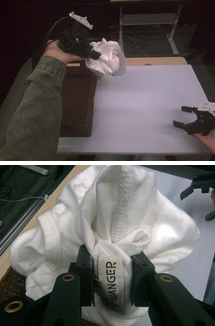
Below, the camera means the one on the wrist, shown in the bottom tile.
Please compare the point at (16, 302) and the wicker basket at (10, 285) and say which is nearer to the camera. point at (16, 302)
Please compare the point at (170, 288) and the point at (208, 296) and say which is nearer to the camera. point at (170, 288)
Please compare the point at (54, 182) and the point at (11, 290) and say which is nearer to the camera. point at (11, 290)
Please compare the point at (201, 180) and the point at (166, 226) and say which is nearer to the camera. point at (166, 226)
